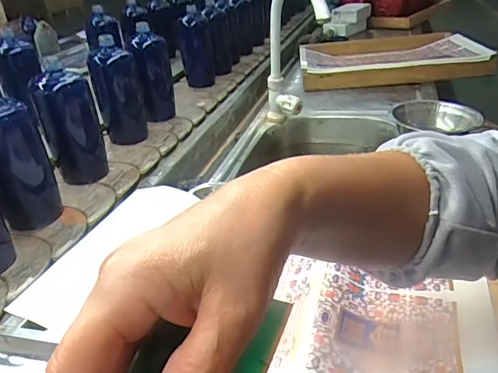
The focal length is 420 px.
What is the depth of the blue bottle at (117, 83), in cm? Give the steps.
Edge pixels: (103, 34), (132, 144)
True span ≈ 22.5 cm
Apparent span = √((132 − 103)² + (144 − 34)²) = 114 px
Distance from the camera = focal length × true span / apparent span = 420 × 22.5 / 114 = 82.9 cm
